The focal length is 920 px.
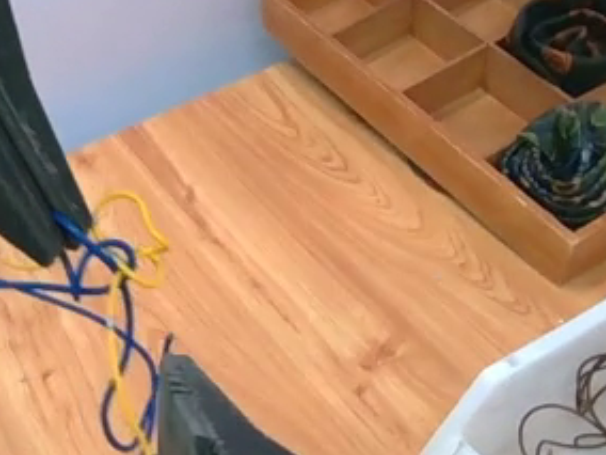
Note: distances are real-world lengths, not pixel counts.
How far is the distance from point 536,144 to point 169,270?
10.38 inches

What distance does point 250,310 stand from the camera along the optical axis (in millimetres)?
648

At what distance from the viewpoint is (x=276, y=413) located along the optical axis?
1.924ft

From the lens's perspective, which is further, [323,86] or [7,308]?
[323,86]

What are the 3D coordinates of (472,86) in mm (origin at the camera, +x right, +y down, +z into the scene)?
(126, -109, 764)

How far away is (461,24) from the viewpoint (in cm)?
76.7

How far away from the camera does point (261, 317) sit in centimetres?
64.4

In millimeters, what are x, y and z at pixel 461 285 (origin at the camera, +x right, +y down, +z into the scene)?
(104, 40, 664)

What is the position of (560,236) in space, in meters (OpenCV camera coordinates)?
(0.157, 0.006, 0.629)

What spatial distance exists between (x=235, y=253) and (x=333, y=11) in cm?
26.1

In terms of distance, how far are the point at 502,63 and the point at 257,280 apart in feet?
0.818

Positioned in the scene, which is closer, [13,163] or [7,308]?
[13,163]

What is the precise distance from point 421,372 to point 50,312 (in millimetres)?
260

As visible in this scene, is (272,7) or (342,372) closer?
(342,372)

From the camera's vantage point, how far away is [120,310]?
2.128 ft

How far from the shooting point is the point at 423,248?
0.689 metres

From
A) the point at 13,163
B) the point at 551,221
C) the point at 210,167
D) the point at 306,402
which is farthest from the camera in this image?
the point at 210,167

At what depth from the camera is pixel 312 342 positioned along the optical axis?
62.9 cm

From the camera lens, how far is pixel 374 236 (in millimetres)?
699

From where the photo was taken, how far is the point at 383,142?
0.778 meters

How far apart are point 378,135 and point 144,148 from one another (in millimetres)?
194

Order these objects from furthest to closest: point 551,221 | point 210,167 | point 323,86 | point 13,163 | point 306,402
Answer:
point 323,86, point 210,167, point 551,221, point 306,402, point 13,163

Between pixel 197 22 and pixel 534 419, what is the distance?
0.471m
